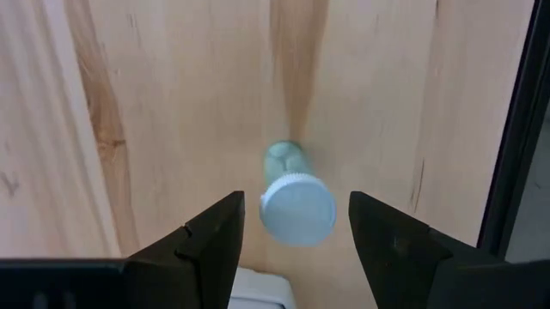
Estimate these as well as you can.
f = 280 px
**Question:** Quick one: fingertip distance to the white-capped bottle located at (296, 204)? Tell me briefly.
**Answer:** From the fingertips, the distance to the white-capped bottle located at (296, 204) comes to 2.5 cm.

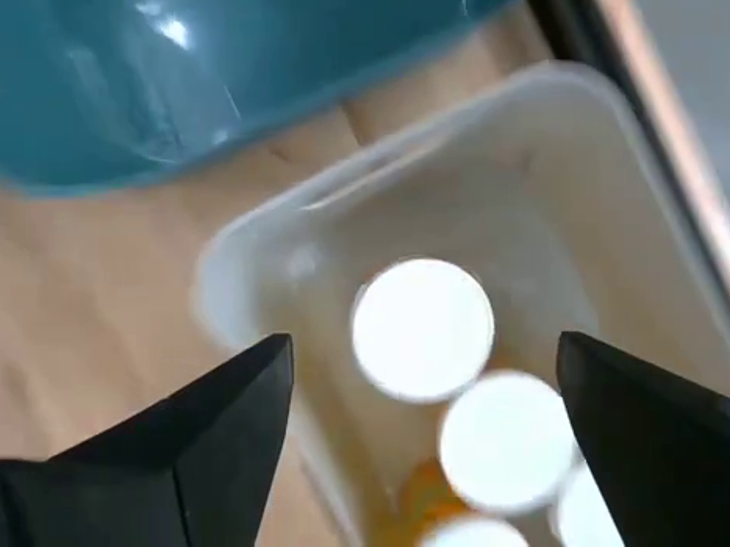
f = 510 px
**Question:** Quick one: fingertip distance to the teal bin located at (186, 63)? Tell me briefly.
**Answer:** From the fingertips, the distance to the teal bin located at (186, 63) comes to 17.5 cm.

